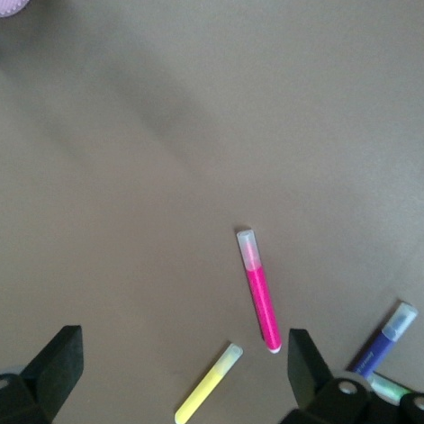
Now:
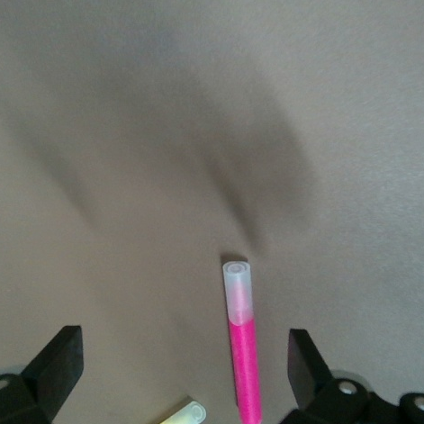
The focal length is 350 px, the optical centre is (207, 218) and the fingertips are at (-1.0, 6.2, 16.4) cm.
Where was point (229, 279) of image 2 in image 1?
[241, 240]
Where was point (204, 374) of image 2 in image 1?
[236, 318]
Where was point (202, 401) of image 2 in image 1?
[237, 341]
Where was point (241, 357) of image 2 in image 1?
[259, 295]
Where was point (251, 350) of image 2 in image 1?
[265, 289]
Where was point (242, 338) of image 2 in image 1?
[257, 279]
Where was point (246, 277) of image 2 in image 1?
[252, 237]
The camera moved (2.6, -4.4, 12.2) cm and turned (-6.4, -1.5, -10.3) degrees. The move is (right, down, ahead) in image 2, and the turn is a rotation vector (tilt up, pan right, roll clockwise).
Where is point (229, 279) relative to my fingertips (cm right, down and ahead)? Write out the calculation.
In image 1: (241, 240)
Lens distortion: small
With the camera's turn undone = (241, 240) rotated by (6.4, 1.5, 10.3) degrees = (249, 208)
Disparity in y = 208 - 279 = -71 px
Pixels from centre = 208 - 218 = -10 px
Depth = (focal length * move down - pixels from centre * move ahead) / disparity = (350 * (-4.4) - (-10) * 12.2) / (-71) = (-1540 - (-122)) / (-71) = -1418 / (-71) = 20.0 cm
Right of the camera = (x - centre x) * depth / focal length = (229 - 207) * 20.0 / 350 = 1.3 cm
Down from the camera = (y - centre y) * depth / focal length = (279 - 218) * 20.0 / 350 = 3.5 cm
From the fingertips = (right, down, depth) - fingertips = (1.3, 3.5, 20.0) - (-1.0, 6.2, 16.4) = (2.3, -2.7, 3.6) cm
Between the fingers? no
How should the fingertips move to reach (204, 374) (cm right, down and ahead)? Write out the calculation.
In image 1: (236, 318)
Lens distortion: small
With the camera's turn undone = (236, 318) rotated by (6.4, 1.5, 10.3) degrees = (230, 281)
Disparity in y = 281 - 374 = -93 px
Pixels from centre = 281 - 218 = 63 px
Depth = (focal length * move down - pixels from centre * move ahead) / disparity = (350 * (-4.4) - 63 * 12.2) / (-93) = (-1540 - 768.6) / (-93) = -2308.6 / (-93) = 24.8 cm
Right of the camera = (x - centre x) * depth / focal length = (204 - 207) * 24.8 / 350 = -0.2 cm
Down from the camera = (y - centre y) * depth / focal length = (374 - 218) * 24.8 / 350 = 11.1 cm
From the fingertips = (right, down, depth) - fingertips = (-0.2, 11.1, 24.8) - (-1.0, 6.2, 16.4) = (0.8, 4.9, 8.4) cm
Between the fingers? no
